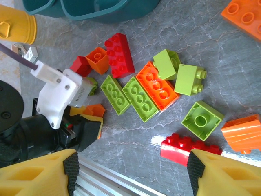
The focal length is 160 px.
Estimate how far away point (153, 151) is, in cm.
24.2
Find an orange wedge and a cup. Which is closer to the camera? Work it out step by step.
Orange wedge: pixel (243, 134), depth ≈ 14.4 cm
Cup: pixel (14, 24), depth ≈ 41.5 cm
Depths: 14.4 < 41.5
Closer: orange wedge
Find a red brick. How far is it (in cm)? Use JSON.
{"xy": [175, 147], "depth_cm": 18.6}
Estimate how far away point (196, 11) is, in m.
0.188
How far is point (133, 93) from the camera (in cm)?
24.5
